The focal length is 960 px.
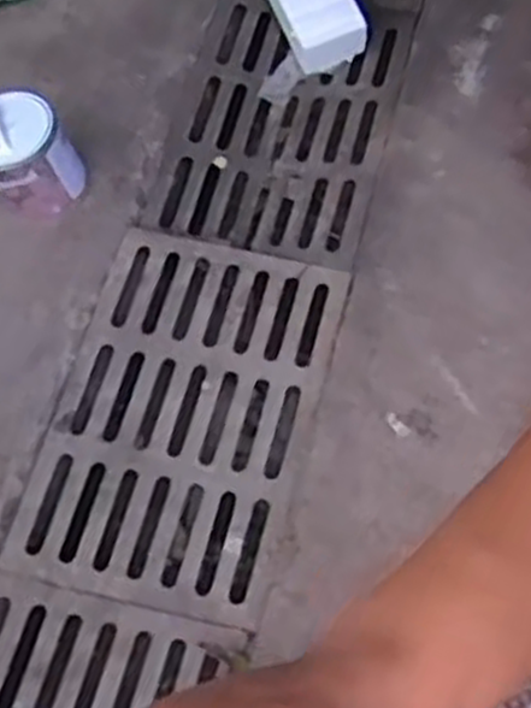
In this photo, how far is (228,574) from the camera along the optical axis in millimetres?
1517

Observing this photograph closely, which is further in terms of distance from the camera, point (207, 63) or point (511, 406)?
point (207, 63)

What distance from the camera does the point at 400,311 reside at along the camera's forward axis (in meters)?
1.628

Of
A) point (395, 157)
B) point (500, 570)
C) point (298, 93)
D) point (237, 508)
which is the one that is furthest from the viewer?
point (298, 93)

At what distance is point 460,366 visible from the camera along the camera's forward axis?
5.158 ft

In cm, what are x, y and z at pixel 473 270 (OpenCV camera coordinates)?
(35.6, -14.3, 160.9)

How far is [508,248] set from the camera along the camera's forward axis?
5.426 ft

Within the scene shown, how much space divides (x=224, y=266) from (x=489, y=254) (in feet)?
1.546

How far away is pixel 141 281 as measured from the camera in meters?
1.734

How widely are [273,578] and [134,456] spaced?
31.3cm

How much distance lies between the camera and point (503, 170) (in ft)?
5.640

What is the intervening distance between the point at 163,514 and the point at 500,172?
84.4 cm

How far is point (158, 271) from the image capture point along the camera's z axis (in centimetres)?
173.7

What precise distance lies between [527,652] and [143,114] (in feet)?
5.783

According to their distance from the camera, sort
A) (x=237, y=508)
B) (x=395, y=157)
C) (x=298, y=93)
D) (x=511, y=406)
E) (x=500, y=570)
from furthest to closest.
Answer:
1. (x=298, y=93)
2. (x=395, y=157)
3. (x=237, y=508)
4. (x=511, y=406)
5. (x=500, y=570)

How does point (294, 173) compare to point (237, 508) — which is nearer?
point (237, 508)

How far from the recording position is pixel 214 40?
2194 mm

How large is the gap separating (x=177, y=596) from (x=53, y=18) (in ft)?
4.149

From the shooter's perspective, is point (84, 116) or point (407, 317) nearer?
point (407, 317)

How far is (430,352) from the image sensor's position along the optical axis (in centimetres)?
160.9

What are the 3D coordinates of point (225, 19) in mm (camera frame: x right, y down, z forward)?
(-88, -764, 2190)

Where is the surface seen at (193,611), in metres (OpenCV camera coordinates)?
(-0.105, 0.387, 1.506)

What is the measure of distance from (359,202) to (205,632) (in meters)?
0.832
